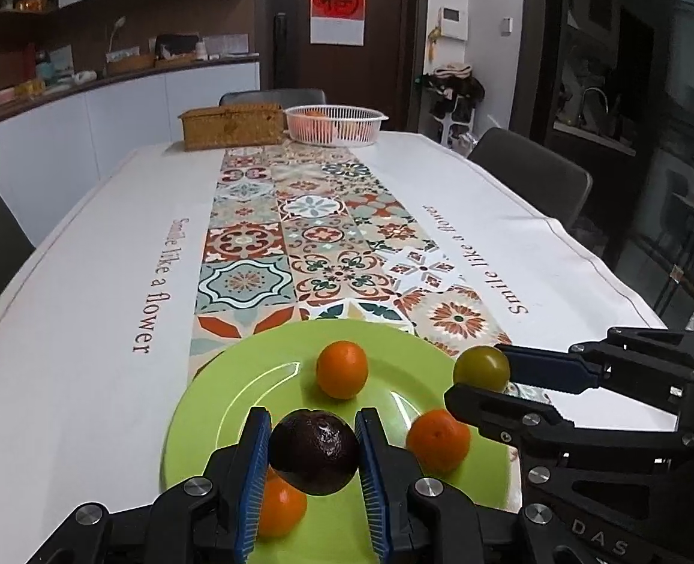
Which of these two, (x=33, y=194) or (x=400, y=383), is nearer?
(x=400, y=383)

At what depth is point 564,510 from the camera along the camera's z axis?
71 mm

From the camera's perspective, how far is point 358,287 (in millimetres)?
375

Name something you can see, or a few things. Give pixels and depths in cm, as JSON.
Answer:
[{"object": "green-yellow fruit", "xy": [482, 369], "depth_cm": 15.1}, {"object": "dark purple fruit", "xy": [314, 453], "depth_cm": 9.9}, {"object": "green plate", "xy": [245, 396], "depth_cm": 23.9}, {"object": "white cloth", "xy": [76, 336], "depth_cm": 28.5}, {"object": "wicker box", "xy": [233, 123], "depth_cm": 82.2}, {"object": "white basket", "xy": [335, 123], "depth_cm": 84.9}]

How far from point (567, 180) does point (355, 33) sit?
6.301 ft

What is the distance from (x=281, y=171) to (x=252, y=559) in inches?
25.62

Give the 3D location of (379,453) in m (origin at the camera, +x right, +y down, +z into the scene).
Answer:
(0.009, 0.046, 0.092)

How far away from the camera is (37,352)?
26.2 cm

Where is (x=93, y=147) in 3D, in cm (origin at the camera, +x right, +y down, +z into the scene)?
(-123.8, -72.2, 145.1)

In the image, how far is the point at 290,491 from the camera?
6.63 inches

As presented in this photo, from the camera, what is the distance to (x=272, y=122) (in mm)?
844

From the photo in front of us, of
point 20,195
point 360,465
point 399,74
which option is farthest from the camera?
point 399,74

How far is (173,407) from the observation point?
23.8 centimetres

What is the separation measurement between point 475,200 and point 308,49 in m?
1.866

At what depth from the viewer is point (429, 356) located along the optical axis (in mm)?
276

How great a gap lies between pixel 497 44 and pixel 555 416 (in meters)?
2.197

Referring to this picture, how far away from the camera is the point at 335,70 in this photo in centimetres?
204.5

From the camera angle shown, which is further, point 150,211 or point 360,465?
point 150,211
